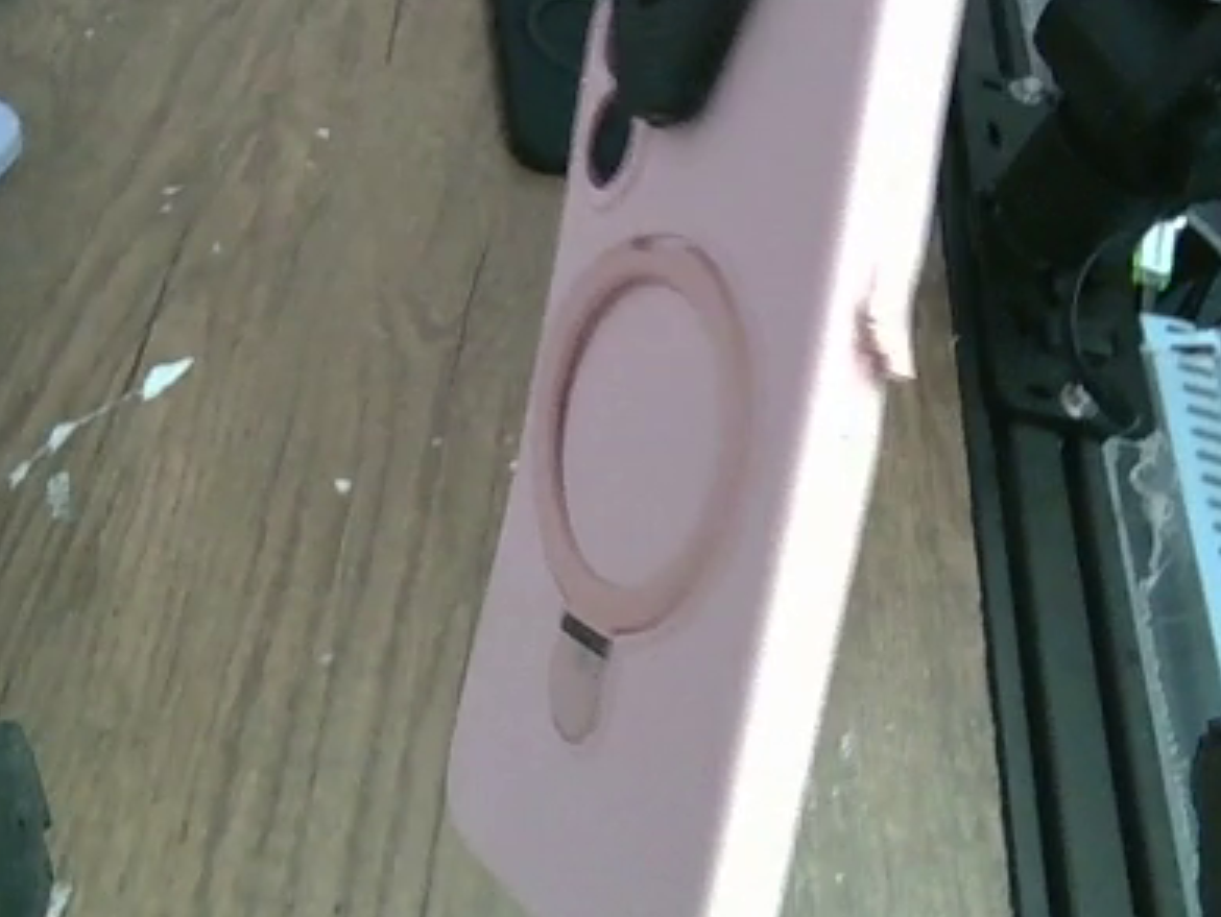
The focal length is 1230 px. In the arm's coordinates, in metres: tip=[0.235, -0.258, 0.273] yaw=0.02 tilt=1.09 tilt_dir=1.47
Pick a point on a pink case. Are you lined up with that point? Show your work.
Pink case: pixel (724, 342)
Going straight down, the gripper lands: below the picture
Error right in the picture ~ 0.020 m
Error up in the picture ~ 0.064 m
Picture right, in the arm's axes = (cos(yaw), sin(yaw)) = (cos(0.02), sin(0.02)) = (1.000, 0.020)
Picture up, in the arm's axes = (-sin(yaw), cos(yaw)) = (-0.020, 1.000)
Move = error right * picture right + error up * picture up = 0.020 * (1.000, 0.020) + 0.064 * (-0.020, 1.000) = (0.019, 0.064) m
Goal = tip + move = (0.235, -0.258) + (0.019, 0.064) = (0.254, -0.194) m
Length of the move = sqrt(0.019**2 + 0.064**2) = 0.067 m
Lined up (within 0.02 m)? 0.067 >= 0.02, so no
